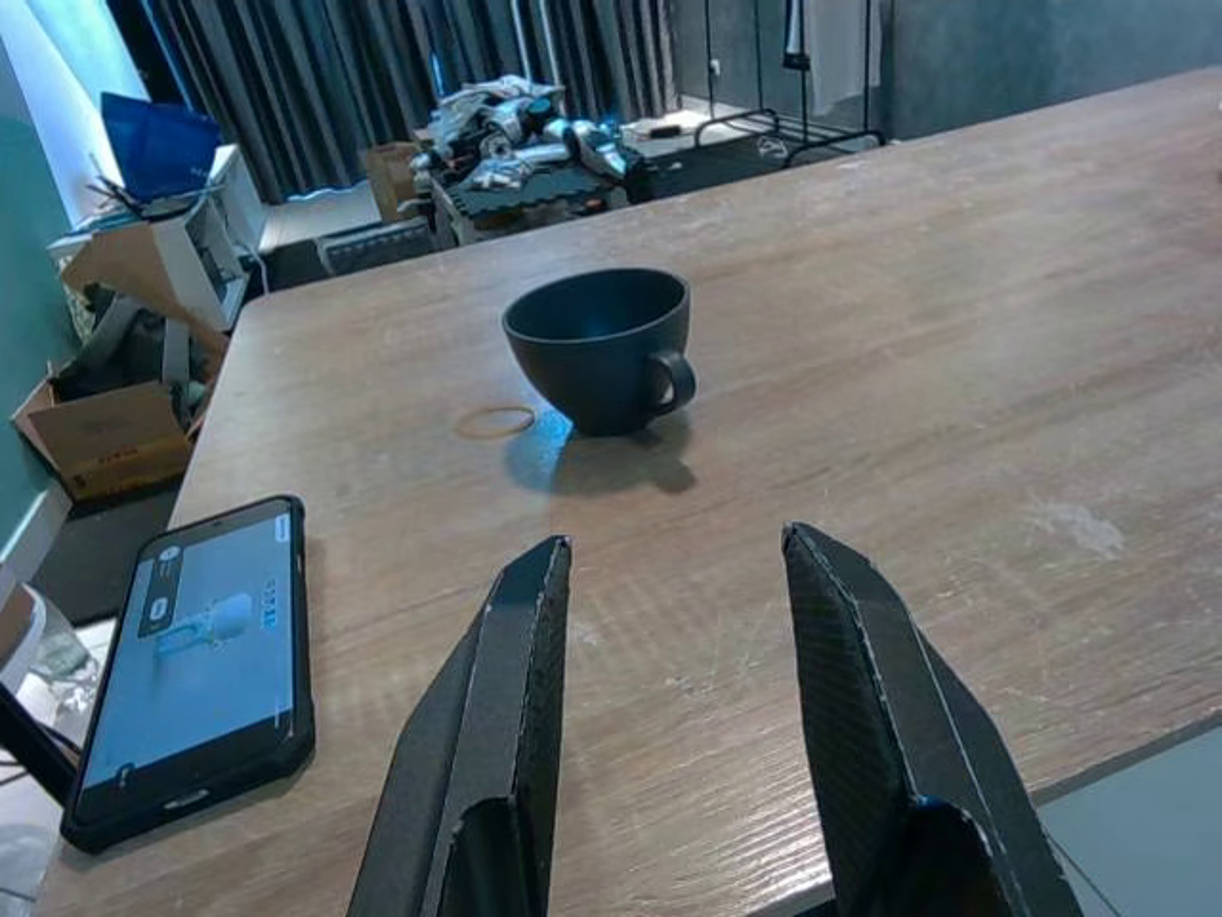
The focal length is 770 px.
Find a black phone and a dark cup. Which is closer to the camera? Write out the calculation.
Black phone: pixel (191, 660), depth ≈ 28.8 cm
Dark cup: pixel (594, 348), depth ≈ 35.2 cm
Compare the depths: 28.8 < 35.2
Closer: black phone
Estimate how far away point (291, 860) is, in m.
0.228
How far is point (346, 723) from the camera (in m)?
0.269
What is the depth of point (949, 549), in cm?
29.4
